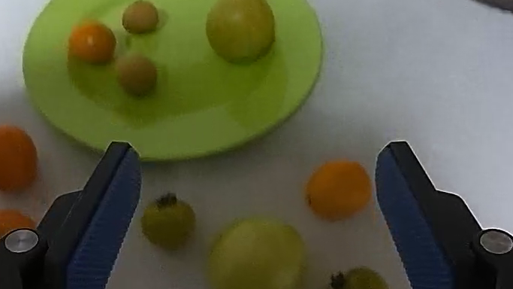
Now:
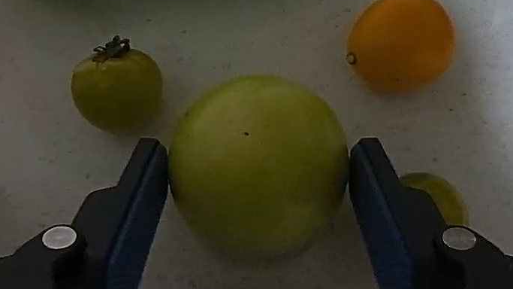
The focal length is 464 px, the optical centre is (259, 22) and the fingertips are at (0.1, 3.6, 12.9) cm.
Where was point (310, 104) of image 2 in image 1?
[288, 231]
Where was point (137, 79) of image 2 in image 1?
[182, 220]
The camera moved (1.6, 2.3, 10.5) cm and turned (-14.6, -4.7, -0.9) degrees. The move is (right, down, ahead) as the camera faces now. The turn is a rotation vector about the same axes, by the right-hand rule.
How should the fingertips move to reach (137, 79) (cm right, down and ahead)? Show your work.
Same point in image 1: (182, 220)
Lens distortion: large, but it mostly cancels out here
Corrected for the turn = (182, 220) rotated by (14.6, 4.7, 0.9) degrees = (223, 89)
Parallax in x = 223 - 137 = 86 px
Pixels from centre = 223 - 259 = -36 px
Depth = (focal length * move right - pixels from centre * move ahead) / parallax = (464 * 1.6 - (-36) * 10.5) / 86 = (742.4 - (-378)) / 86 = 1120.4 / 86 = 13.0 cm
Right of the camera = (x - centre x) * depth / focal length = (137 - 259) * 13.0 / 464 = -3.4 cm
Down from the camera = (y - centre y) * depth / focal length = (79 - 22) * 13.0 / 464 = 1.6 cm
Offset = (right, down, depth) - fingertips = (-3.4, 1.6, 13.0) - (0.1, 3.6, 12.9) = (-3.5, -2.0, 0.1) cm
Between the fingers? no
